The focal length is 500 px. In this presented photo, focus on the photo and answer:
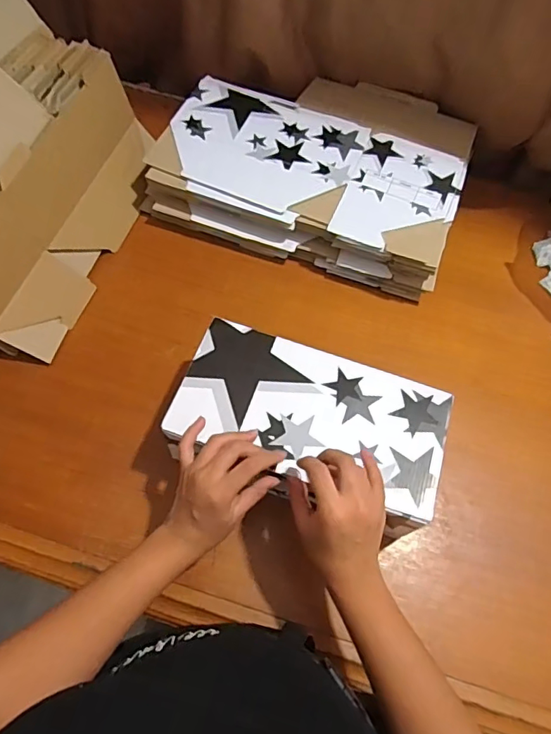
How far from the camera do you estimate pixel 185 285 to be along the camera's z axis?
71.6cm

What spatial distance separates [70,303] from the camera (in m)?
0.669

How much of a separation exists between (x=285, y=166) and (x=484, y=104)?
330mm

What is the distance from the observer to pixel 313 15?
74.1cm

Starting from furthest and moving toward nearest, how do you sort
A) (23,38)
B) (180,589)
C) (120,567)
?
(23,38) → (180,589) → (120,567)

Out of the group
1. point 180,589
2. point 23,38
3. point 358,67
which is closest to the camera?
point 180,589

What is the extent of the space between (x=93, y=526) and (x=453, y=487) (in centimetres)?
42.3

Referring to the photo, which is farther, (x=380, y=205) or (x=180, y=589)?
(x=380, y=205)

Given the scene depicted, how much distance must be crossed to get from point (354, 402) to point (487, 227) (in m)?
0.464

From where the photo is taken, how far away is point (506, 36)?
25.86 inches

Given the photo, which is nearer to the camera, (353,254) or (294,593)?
(294,593)

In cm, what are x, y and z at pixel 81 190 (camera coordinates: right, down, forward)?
(-26.8, -24.4, 68.5)

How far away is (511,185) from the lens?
0.847 metres

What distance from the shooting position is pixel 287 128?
742mm

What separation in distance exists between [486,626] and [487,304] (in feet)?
1.429

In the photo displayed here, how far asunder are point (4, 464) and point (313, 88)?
76.0 cm

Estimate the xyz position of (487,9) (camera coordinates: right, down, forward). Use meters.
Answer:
(0.276, -0.466, 0.644)

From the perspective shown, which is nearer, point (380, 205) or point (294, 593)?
point (294, 593)

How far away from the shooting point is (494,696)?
1.657 feet

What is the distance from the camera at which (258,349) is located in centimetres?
55.3

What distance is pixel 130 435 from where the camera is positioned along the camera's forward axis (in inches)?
23.70

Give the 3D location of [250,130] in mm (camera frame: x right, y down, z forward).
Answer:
(-37, -353, 737)

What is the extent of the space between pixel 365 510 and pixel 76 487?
0.341m
